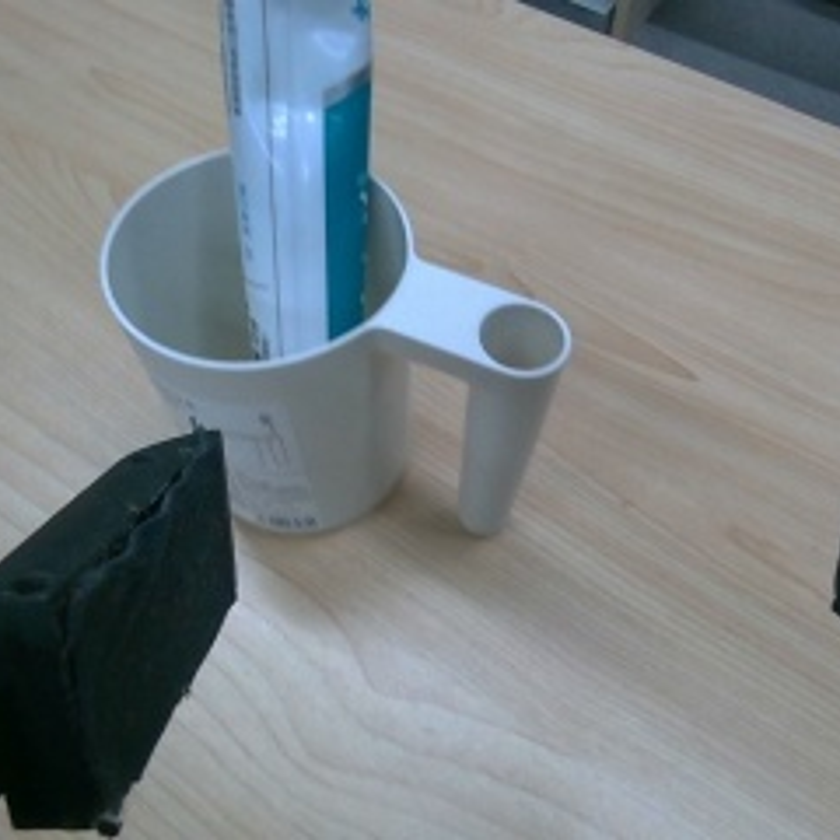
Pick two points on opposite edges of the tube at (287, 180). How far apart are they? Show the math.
Physical size ≈ 3.2 cm
Endpoints: (236, 180), (369, 180)
Size in the image = 369 - 236 = 133 px
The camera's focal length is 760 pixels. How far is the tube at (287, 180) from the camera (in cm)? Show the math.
Distance = focal length × physical size / size in the image = 760 × 3.2 / 133 = 18.3 cm
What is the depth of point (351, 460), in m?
0.215
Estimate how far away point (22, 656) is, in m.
0.060
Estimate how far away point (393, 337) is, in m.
0.173
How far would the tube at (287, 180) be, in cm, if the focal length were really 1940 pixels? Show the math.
Distance = focal length × physical size / size in the image = 1940 × 3.2 / 133 = 46.7 cm
